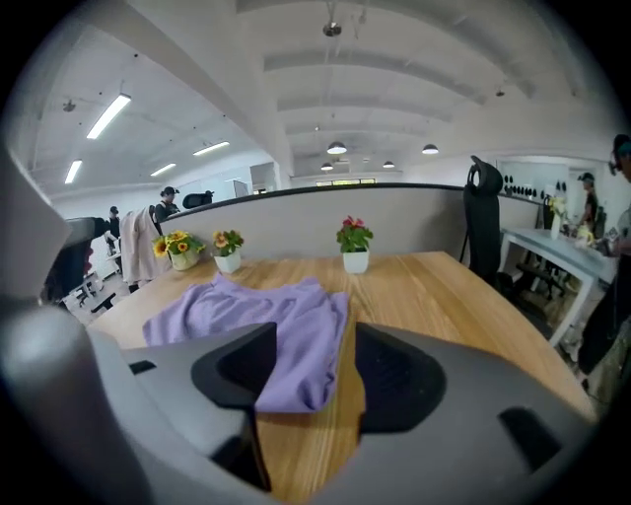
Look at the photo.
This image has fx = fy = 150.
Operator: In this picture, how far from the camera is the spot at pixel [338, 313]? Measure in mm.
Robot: Roughly 241 millimetres.
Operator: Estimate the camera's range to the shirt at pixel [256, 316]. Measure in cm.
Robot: Roughly 24.7 centimetres.
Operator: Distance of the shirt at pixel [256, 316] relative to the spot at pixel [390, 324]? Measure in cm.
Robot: Roughly 24.0 centimetres.
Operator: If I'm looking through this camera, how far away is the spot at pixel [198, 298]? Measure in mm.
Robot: Roughly 291 millimetres.
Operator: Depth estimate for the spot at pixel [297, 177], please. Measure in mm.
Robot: Roughly 5841 millimetres.
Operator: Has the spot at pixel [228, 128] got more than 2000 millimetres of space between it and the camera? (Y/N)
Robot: Y.
